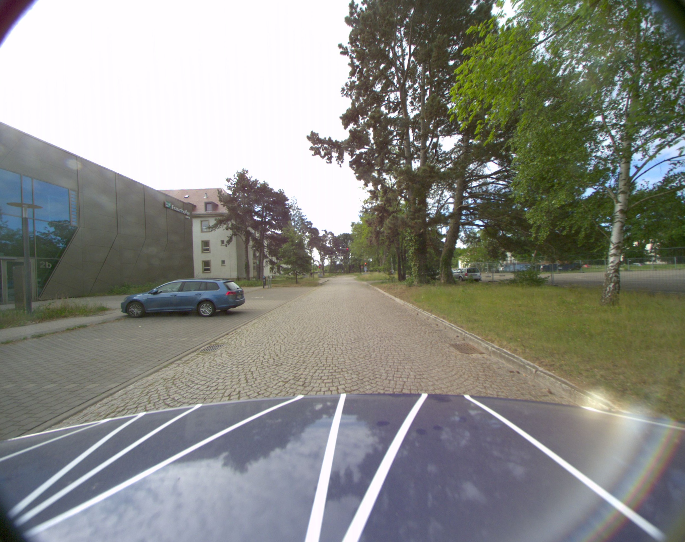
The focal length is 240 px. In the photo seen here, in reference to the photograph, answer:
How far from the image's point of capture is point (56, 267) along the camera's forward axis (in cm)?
1523

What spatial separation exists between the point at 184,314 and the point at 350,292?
1179 centimetres

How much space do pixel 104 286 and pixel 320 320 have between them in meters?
20.0

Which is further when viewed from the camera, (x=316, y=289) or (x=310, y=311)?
(x=316, y=289)

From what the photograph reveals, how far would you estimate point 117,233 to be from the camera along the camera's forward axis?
19.5m

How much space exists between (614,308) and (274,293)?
19.9 m

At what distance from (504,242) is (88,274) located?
99.6 ft

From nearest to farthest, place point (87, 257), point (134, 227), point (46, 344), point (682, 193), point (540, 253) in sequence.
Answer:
point (682, 193) → point (46, 344) → point (540, 253) → point (87, 257) → point (134, 227)

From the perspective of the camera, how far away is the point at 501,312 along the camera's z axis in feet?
23.6

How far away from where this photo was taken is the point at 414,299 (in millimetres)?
11117

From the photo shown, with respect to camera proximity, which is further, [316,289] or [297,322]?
[316,289]

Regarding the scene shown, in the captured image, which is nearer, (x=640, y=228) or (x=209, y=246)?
(x=640, y=228)

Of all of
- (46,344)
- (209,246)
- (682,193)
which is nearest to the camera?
(682,193)

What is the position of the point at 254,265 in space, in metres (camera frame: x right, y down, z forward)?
(-17.98, -1.56, 48.34)

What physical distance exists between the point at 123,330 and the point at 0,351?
2339mm

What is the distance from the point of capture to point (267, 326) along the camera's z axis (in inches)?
308

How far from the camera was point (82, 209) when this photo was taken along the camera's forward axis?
16902 mm

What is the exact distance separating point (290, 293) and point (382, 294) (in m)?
8.06

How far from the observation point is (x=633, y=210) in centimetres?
637

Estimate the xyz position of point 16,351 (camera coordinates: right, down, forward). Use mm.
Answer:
(-7889, 1868, 5801)

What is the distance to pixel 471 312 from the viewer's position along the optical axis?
6.64 metres

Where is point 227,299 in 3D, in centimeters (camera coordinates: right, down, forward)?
(-451, 101, 931)

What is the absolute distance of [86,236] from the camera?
56.2ft
